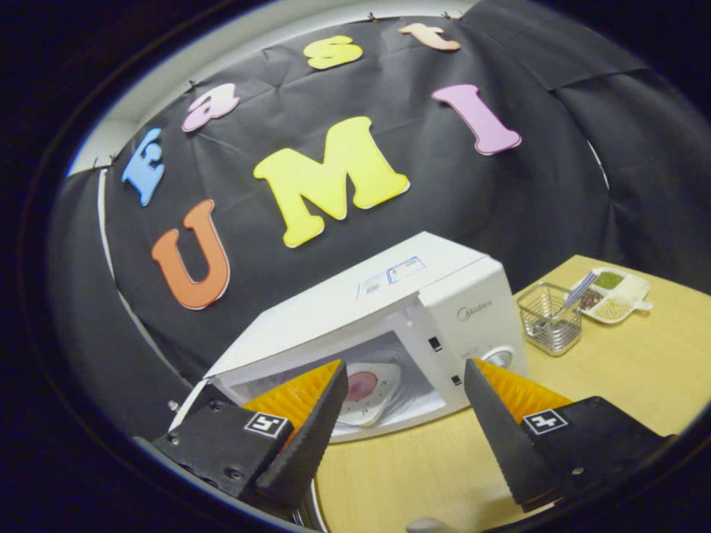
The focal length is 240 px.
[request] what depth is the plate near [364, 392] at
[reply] Depth: 376 millimeters.
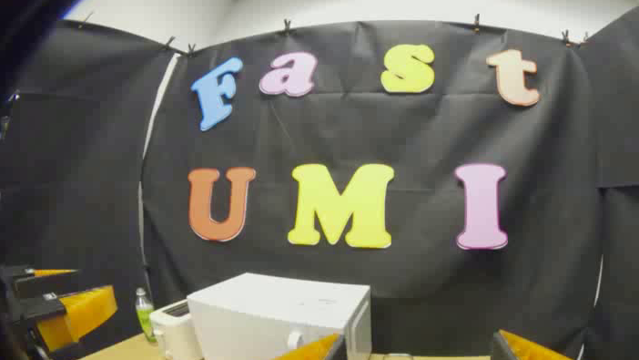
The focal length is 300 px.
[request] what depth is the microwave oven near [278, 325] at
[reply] Depth: 545 millimeters.
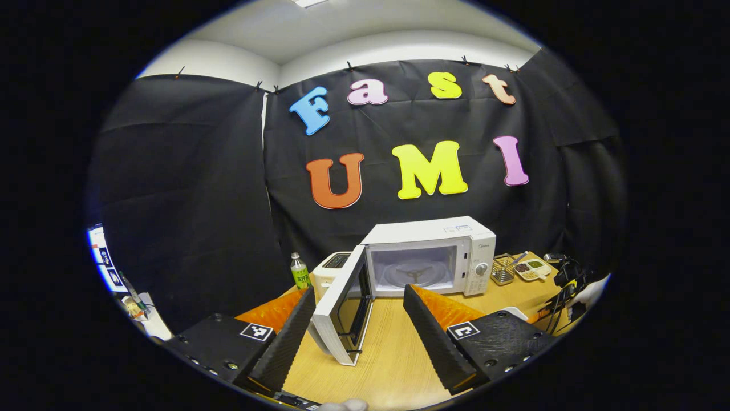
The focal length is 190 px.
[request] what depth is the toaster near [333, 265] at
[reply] Depth: 556 millimeters.
